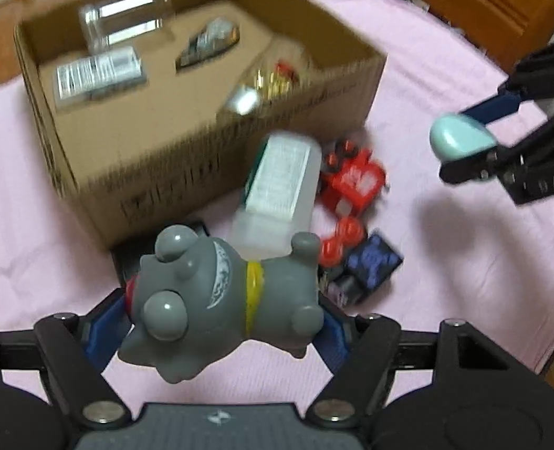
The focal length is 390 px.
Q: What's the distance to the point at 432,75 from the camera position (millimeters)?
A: 388
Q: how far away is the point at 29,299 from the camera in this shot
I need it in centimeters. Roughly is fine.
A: 23
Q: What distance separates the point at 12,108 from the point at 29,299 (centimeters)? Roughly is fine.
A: 21
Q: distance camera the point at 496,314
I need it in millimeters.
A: 263
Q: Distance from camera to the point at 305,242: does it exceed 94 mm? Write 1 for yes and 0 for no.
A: 1
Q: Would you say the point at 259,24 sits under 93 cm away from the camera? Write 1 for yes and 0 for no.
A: 1
